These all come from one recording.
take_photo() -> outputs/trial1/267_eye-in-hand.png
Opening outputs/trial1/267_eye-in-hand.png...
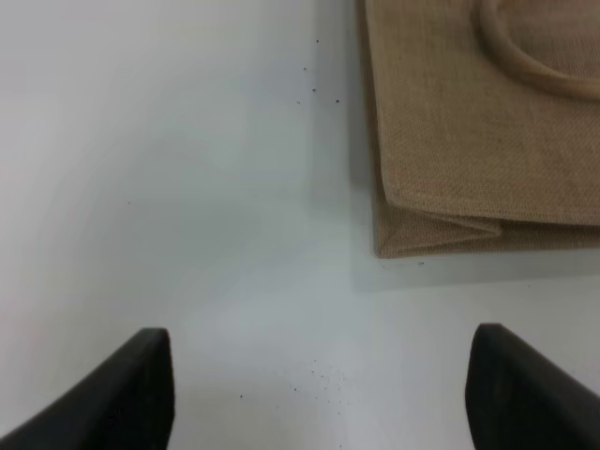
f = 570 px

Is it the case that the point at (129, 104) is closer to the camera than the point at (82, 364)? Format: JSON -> {"estimate": false}
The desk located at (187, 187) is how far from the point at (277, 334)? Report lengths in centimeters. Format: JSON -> {"estimate_cm": 12.2}
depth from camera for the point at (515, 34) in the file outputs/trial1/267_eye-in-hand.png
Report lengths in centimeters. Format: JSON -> {"estimate_cm": 41.0}
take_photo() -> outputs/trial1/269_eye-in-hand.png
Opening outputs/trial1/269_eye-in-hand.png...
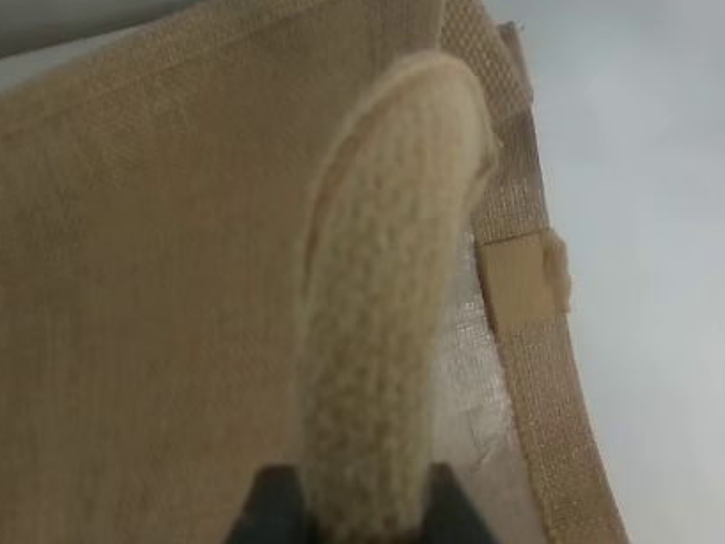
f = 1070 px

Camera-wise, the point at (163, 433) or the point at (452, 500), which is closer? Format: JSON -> {"estimate": "point at (452, 500)"}
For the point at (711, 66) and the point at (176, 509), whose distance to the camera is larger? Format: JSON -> {"estimate": "point at (711, 66)"}
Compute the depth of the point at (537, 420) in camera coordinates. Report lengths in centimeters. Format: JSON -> {"estimate_cm": 37.7}
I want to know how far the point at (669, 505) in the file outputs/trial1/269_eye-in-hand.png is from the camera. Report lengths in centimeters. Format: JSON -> {"estimate_cm": 38.6}
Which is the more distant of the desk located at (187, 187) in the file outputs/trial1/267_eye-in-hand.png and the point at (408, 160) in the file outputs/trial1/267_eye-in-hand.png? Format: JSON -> {"estimate": "desk located at (187, 187) in the file outputs/trial1/267_eye-in-hand.png"}
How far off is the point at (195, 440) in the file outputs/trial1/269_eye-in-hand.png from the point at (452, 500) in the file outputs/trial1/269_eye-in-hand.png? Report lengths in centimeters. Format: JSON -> {"estimate_cm": 24.4}
